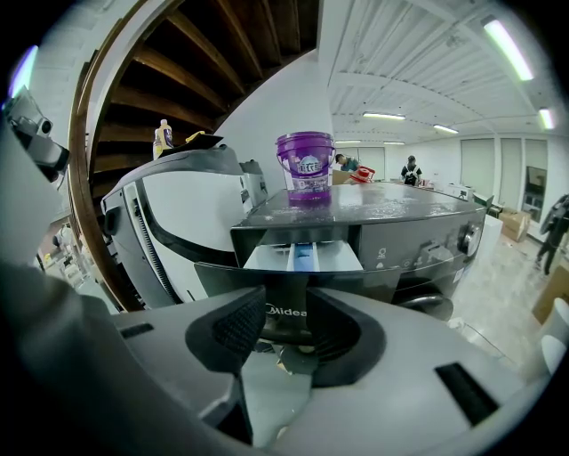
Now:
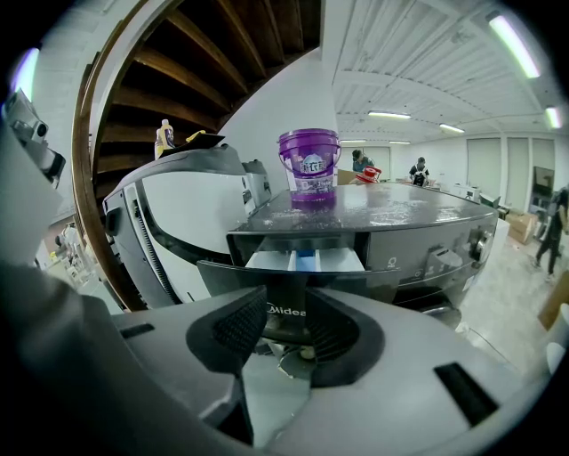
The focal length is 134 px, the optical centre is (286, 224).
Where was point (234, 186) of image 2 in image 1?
[232, 186]
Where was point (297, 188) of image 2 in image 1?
[294, 187]
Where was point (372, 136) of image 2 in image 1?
[367, 137]
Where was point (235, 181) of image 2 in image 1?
[233, 181]
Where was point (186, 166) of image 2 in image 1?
[186, 165]
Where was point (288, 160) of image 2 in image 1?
[286, 161]
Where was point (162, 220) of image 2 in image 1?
[161, 218]
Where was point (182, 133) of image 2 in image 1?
[179, 133]
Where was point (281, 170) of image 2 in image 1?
[279, 170]
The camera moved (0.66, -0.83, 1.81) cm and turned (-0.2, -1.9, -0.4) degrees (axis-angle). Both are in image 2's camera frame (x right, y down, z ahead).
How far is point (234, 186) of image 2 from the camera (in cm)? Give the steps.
Same point in image 1: (232, 186)
Lens distortion: small
With the camera's turn undone = (232, 186) rotated by (0.2, 1.9, 0.4) degrees = (237, 186)
Parallax in x = 237 − 234 = 3 px, too small to triangulate
Depth ≈ 47.7 cm
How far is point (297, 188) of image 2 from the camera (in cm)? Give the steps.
Same point in image 1: (294, 187)
Lens distortion: small
With the camera's turn undone = (294, 187) rotated by (0.2, 1.9, 0.4) degrees = (299, 186)
Parallax in x = 299 − 297 = 2 px, too small to triangulate
Depth ≈ 34.4 cm
